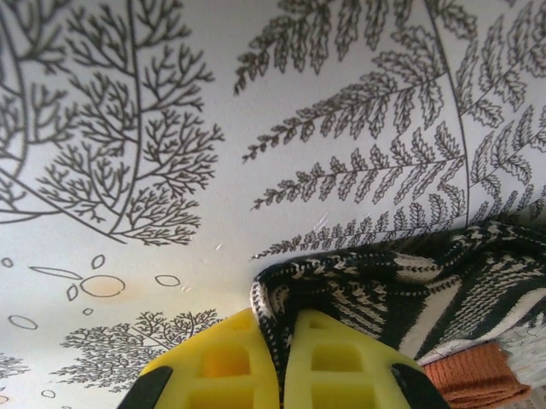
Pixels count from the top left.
further back: the table seen at (213,169) or the black-and-cream sock seen at (401,280)	The black-and-cream sock
the spot at (286,313) z distance from camera	8 centimetres
real distance the spot at (228,200) to the black-and-cream sock seen at (401,280)	5 centimetres
the spot at (374,297) z distance from camera	9 centimetres
the spot at (514,315) distance from the table seen at (213,169)	13 centimetres
